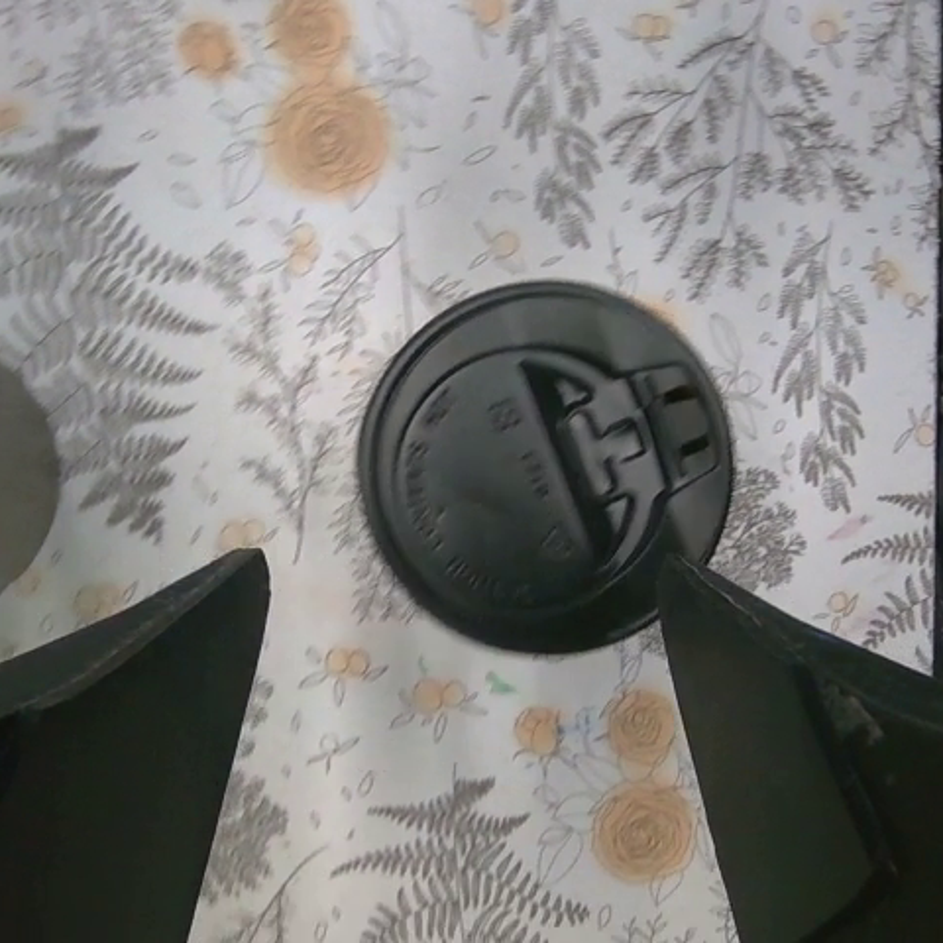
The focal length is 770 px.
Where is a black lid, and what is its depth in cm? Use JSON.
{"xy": [545, 450], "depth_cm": 17.3}
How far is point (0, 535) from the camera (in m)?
0.257
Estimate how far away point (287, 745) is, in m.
0.290
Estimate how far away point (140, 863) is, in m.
0.096
